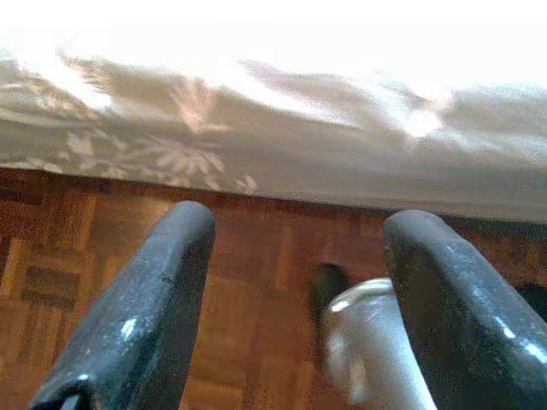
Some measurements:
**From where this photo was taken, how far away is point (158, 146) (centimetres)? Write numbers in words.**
Thirty-nine centimetres.

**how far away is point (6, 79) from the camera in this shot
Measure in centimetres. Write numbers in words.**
Thirty-five centimetres.

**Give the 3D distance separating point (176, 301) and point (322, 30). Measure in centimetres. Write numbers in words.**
Twenty-seven centimetres.

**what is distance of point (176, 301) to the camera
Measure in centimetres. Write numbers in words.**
Seven centimetres.

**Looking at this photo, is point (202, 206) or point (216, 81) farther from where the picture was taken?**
Point (216, 81).

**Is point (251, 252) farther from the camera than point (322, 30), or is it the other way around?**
Point (251, 252).

